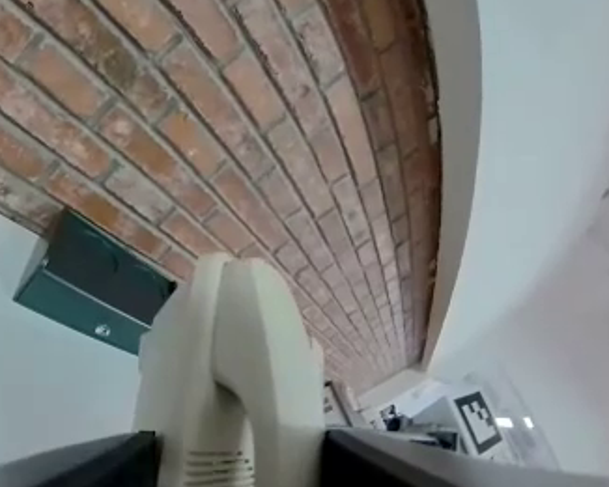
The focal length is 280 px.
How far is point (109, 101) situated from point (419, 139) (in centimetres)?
58.8

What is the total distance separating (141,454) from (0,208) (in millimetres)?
462

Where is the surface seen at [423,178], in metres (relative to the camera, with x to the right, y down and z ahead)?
(0.297, -0.167, 0.715)

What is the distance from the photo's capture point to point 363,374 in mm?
1975

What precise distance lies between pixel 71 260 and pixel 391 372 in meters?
2.718

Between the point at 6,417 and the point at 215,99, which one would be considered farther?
the point at 215,99

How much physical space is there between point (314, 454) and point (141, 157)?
16.63 inches

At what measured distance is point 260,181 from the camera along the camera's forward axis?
49.9 cm

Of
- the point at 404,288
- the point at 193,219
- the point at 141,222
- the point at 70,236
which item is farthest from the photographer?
the point at 404,288

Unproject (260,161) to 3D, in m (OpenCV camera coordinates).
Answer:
(-0.070, -0.140, 0.472)

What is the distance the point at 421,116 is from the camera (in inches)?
22.81

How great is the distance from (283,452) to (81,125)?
421 mm

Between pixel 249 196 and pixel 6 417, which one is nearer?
pixel 6 417

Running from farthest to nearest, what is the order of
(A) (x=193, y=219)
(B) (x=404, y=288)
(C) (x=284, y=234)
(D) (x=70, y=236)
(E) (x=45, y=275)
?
(B) (x=404, y=288), (C) (x=284, y=234), (A) (x=193, y=219), (D) (x=70, y=236), (E) (x=45, y=275)

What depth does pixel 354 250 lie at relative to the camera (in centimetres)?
78.8

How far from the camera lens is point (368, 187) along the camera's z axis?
0.648m

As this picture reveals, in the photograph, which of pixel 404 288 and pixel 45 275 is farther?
pixel 404 288

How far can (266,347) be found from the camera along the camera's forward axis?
0.077 metres

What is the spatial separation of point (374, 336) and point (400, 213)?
2.842ft

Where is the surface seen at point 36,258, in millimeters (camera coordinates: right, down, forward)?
(-329, 5, 256)

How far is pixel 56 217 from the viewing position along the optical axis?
0.321 meters

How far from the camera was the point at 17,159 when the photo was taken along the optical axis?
0.259 m

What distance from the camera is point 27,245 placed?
293mm
